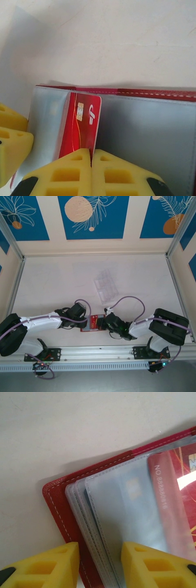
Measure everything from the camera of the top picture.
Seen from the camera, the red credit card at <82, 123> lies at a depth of 0.104m.
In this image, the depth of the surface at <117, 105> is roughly 0.112m.
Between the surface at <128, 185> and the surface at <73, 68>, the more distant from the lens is the surface at <73, 68>.
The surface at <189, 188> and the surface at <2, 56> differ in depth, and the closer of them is the surface at <189, 188>.
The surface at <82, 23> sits 0.154m from the camera.
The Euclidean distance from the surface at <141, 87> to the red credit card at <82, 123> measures 0.042m.
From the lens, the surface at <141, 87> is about 0.106m away.
